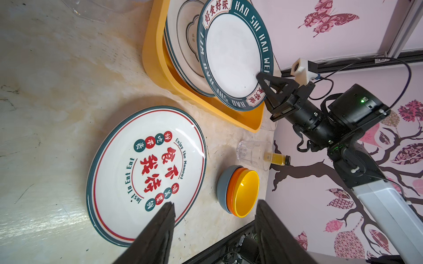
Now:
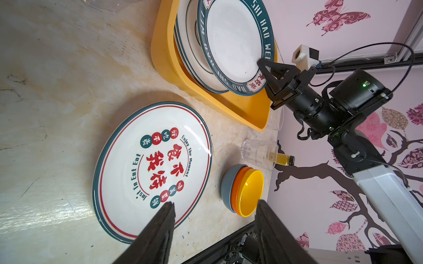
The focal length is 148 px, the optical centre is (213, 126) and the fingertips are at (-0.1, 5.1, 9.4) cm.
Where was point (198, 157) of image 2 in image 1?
[193, 160]
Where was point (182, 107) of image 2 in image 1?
[176, 111]
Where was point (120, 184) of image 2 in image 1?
[114, 188]
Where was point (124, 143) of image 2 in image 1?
[117, 148]
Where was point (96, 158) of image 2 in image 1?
[89, 163]
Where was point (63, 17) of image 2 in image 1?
[55, 28]
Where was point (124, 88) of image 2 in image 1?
[117, 94]
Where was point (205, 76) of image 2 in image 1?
[197, 80]
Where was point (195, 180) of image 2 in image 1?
[190, 182]
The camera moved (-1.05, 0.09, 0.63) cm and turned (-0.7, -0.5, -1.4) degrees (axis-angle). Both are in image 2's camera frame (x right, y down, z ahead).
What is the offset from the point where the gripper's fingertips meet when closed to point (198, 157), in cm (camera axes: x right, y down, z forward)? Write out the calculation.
In image 1: (193, 160)
Lens distortion: small
Without the rotation = (193, 160) rotated by (0.7, 0.5, 1.4) degrees = (194, 158)
Parallax in x = 194 − 198 = -4 px, too small to triangulate
Depth by eye ≈ 30.1 cm
Right of the camera ≈ -3.0 cm
Down from the camera ≈ 6.1 cm
From the fingertips = (right, down, depth) − fingertips = (-3.0, 6.1, 30.1) − (-0.1, 5.1, 9.4) = (-2.9, 1.0, 20.7) cm
Is that point where the fingertips would close? no
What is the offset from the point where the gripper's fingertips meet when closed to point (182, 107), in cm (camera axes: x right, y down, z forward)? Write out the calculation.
In image 1: (176, 111)
Lens distortion: small
Without the rotation = (176, 111) rotated by (0.7, 0.5, 1.4) degrees = (178, 108)
Parallax in x = 178 − 182 = -4 px, too small to triangulate
Depth by eye ≈ 24.6 cm
Right of the camera ≈ -5.1 cm
Down from the camera ≈ -2.9 cm
From the fingertips = (right, down, depth) − fingertips = (-5.1, -2.9, 24.6) − (-0.1, 5.1, 9.4) = (-5.0, -8.0, 15.2) cm
Is that point where the fingertips would close? no
